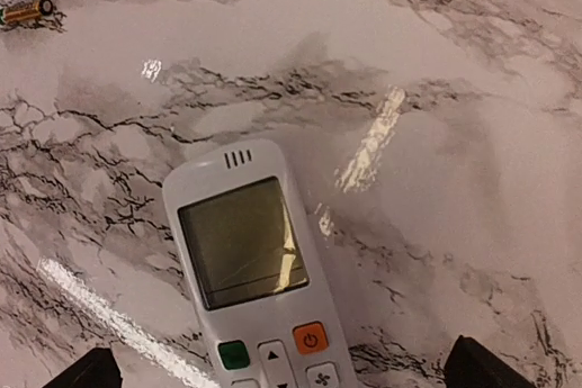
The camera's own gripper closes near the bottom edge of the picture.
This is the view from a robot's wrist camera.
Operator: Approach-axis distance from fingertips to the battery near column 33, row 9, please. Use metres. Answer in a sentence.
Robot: In the gripper's forward direction, the gap from the tips to the battery near column 33, row 9 measures 0.135 metres.
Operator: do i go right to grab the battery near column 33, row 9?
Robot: nope
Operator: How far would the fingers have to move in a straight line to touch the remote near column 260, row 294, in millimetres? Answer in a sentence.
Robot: The separation between the fingertips and the remote near column 260, row 294 measures 30 millimetres.
